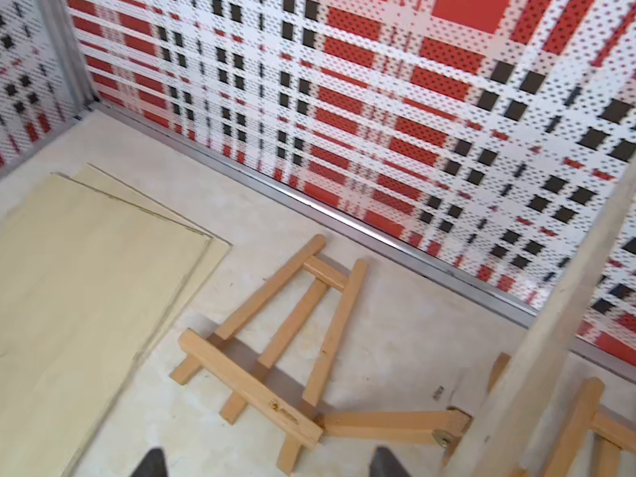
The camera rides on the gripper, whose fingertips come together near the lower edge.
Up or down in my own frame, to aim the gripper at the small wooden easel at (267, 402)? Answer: down
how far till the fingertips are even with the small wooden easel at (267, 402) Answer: 262 millimetres
